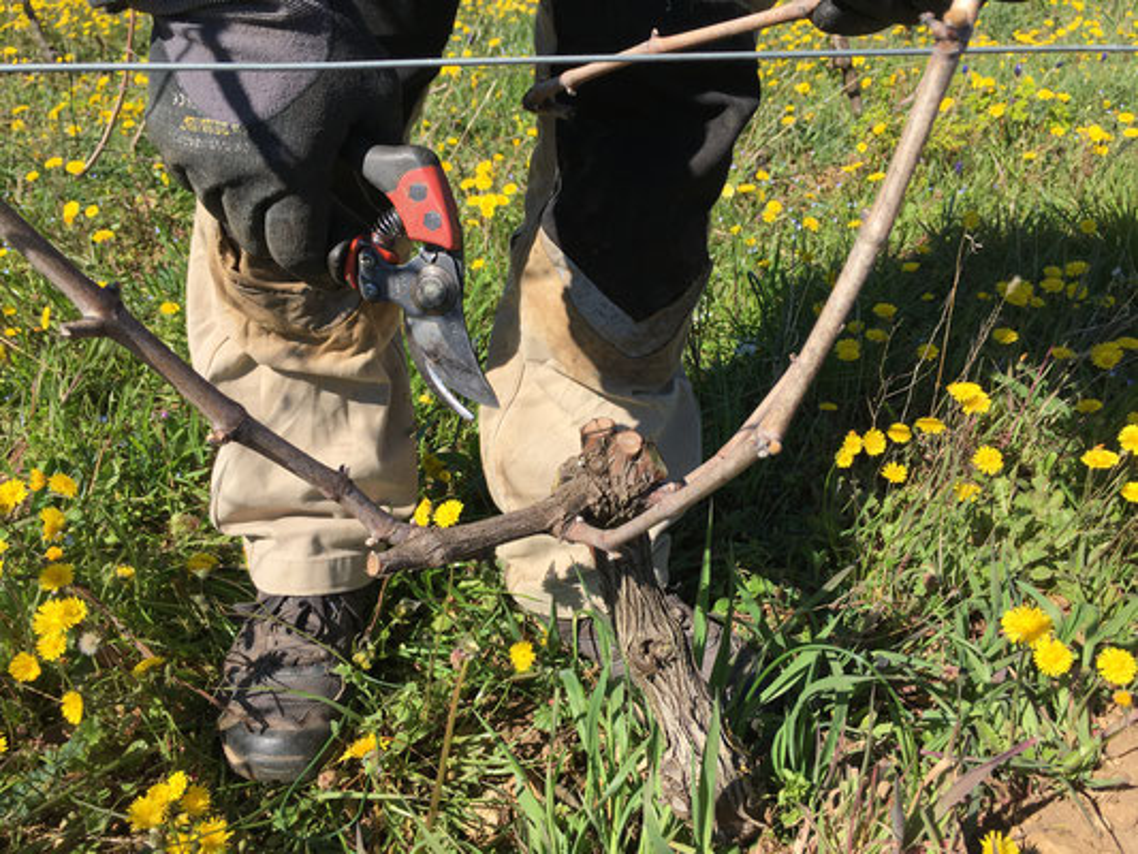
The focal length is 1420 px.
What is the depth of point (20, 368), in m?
1.455
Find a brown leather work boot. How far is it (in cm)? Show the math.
Location: (287, 682)
Endpoints: (248, 778), (323, 596)
Apparent size = sqrt((323 - 248)^2 + (778 - 596)^2) = 197 px
True size ≈ 15.8 cm
Depth = focal length * true size / apparent size = 1420 * 15.8 / 197 = 113.9 cm
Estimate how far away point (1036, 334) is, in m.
1.451
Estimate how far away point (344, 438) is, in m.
1.214
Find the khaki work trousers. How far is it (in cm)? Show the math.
Location: (374, 415)
Endpoints: (195, 364), (699, 432)
Apparent size = sqrt((699 - 195)^2 + (432 - 364)^2) = 509 px
True size ≈ 42.9 cm
Depth = focal length * true size / apparent size = 1420 * 42.9 / 509 = 119.7 cm
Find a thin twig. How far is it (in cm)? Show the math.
Location: (447, 741)
Endpoints: (428, 829), (464, 654)
Apparent size = sqrt((464 - 428)^2 + (829 - 654)^2) = 179 px
True size ≈ 11.9 cm
Depth = focal length * true size / apparent size = 1420 * 11.9 / 179 = 94.4 cm
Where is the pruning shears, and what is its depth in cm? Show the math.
Location: (421, 272)
Endpoints: (383, 146), (460, 415)
Apparent size = sqrt((460 - 383)^2 + (415 - 146)^2) = 280 px
True size ≈ 18.4 cm
Depth = focal length * true size / apparent size = 1420 * 18.4 / 280 = 93.3 cm
